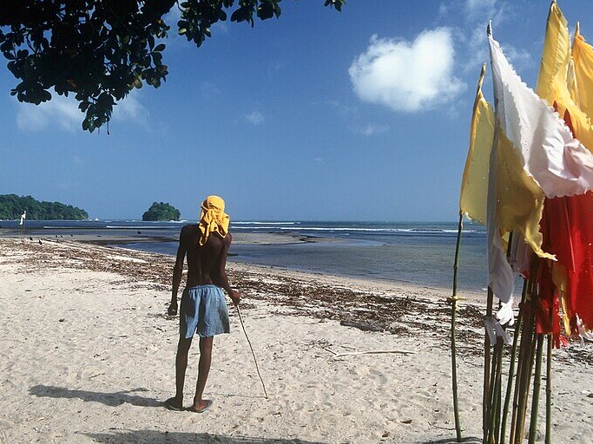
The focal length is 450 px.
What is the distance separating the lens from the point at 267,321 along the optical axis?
8.07 m

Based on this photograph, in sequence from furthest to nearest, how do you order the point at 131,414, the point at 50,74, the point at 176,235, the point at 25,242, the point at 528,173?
the point at 176,235 → the point at 25,242 → the point at 131,414 → the point at 50,74 → the point at 528,173

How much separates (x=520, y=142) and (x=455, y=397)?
190cm

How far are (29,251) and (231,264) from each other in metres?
9.59

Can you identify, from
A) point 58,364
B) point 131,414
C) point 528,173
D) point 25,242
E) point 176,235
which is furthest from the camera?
point 176,235

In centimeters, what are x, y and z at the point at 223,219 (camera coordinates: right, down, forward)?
(-71, -1, 429)

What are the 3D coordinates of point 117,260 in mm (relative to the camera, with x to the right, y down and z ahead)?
(-7556, 1645, 18587)

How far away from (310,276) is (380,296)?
6.38 meters

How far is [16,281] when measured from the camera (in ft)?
37.5

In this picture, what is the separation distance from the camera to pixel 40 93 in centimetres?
334

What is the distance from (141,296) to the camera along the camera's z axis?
9.88 meters

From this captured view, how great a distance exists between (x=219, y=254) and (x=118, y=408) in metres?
1.81

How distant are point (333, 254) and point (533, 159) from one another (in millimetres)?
26571

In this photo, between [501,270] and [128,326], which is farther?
[128,326]

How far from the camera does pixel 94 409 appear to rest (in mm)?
4175

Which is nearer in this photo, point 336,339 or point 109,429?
point 109,429

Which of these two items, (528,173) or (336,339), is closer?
(528,173)

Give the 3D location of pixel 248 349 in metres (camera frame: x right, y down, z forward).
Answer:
(-0.68, 1.80, 6.26)

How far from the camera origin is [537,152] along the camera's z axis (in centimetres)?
235

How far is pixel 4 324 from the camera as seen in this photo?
278 inches

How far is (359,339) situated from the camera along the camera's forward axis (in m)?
6.99

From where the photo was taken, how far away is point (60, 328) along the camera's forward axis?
23.0 ft

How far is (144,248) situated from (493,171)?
31929mm
